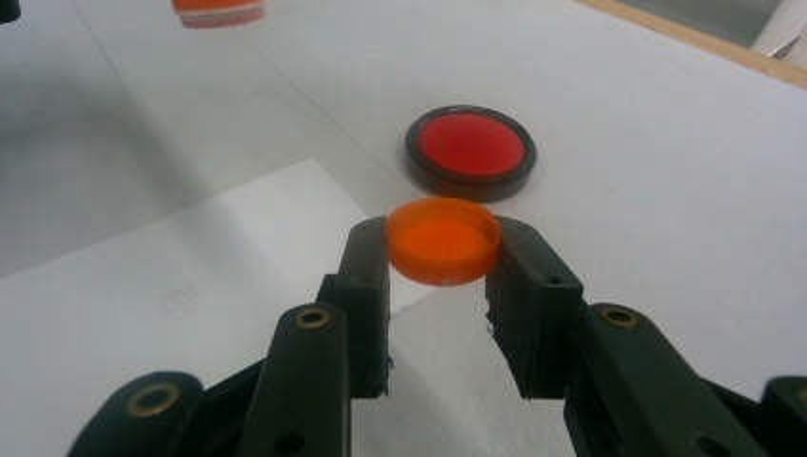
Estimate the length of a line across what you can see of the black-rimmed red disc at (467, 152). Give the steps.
True size ≈ 6.5 cm
Edge pixels: (405, 142), (533, 163)
Size in the image = √((533 − 405)² + (163 − 142)²) = 130 px
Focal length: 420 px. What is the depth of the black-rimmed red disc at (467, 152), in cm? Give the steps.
Depth = focal length × true size / size in the image = 420 × 6.5 / 130 = 21.0 cm
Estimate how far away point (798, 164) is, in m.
0.234
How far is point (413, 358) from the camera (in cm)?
15.0
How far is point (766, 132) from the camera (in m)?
0.255
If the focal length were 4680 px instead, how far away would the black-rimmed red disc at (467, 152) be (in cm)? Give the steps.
Depth = focal length × true size / size in the image = 4680 × 6.5 / 130 = 234.0 cm
